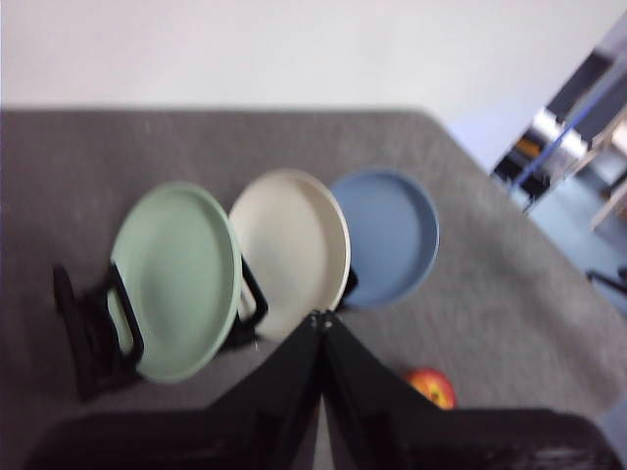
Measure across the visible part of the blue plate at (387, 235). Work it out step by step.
Actual span: about 18.1 cm
Edge pixels: (380, 170), (395, 300)
Apparent span = sqrt((395 - 380)^2 + (300 - 170)^2) = 131 px
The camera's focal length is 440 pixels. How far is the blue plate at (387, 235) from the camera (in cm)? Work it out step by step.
Distance from the camera = focal length * actual span / apparent span = 440 * 18.1 / 131 = 60.8 cm
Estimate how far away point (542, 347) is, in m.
0.751
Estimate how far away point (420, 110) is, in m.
1.170
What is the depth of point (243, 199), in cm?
56.2
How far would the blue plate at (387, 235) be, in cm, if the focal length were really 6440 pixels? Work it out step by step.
Distance from the camera = focal length * actual span / apparent span = 6440 * 18.1 / 131 = 889.8 cm
